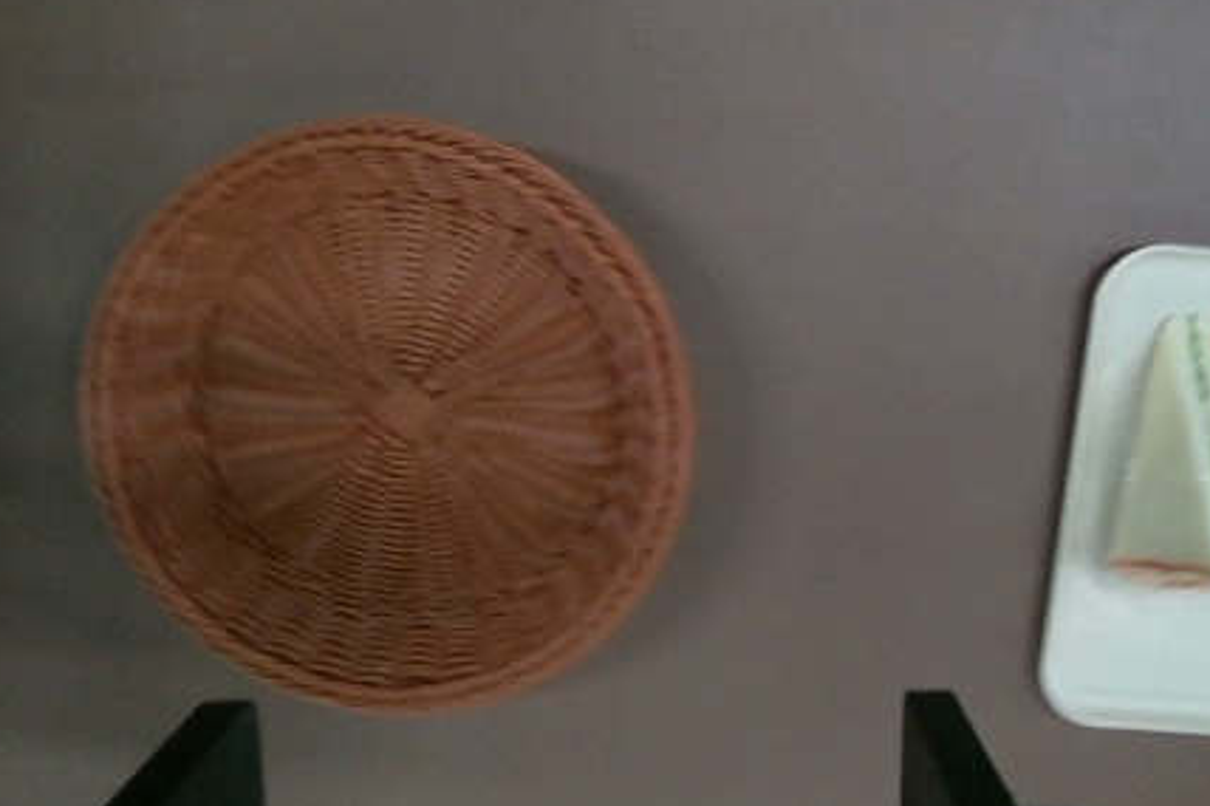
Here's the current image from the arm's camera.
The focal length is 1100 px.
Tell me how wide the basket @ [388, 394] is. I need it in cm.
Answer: Roughly 29.0 centimetres.
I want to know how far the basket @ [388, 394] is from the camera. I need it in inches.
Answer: That's 22.0 inches.
